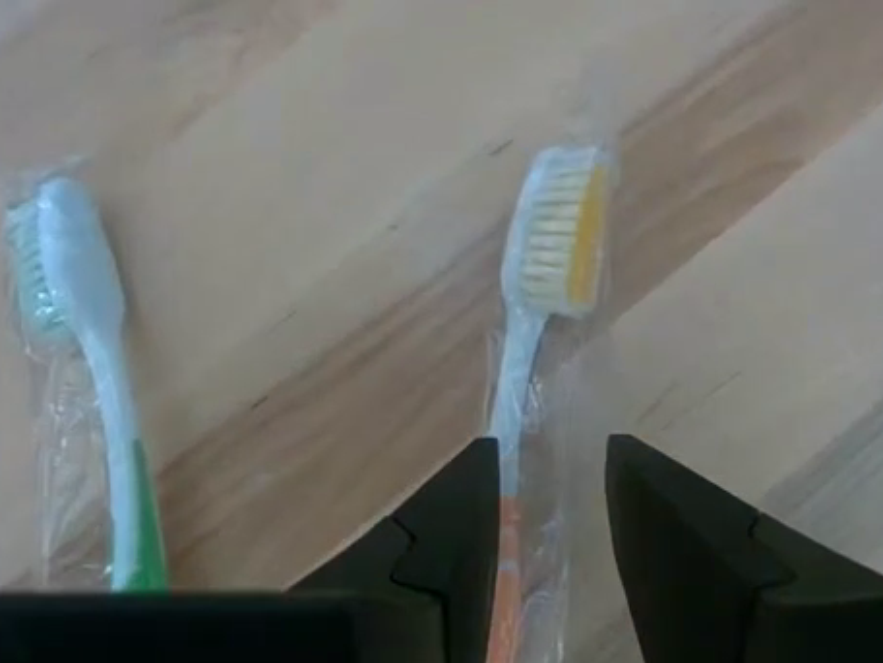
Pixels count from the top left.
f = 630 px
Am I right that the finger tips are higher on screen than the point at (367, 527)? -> Yes.
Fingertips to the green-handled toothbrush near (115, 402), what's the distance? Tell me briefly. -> 9.0 centimetres in a straight line.
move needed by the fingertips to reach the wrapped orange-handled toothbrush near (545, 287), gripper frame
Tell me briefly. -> Roughly 0.2 centimetres left, 2.6 centimetres up and 1.8 centimetres forward.
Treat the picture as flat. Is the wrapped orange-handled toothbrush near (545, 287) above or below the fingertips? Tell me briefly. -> In the picture, the wrapped orange-handled toothbrush near (545, 287) is above the fingertips.
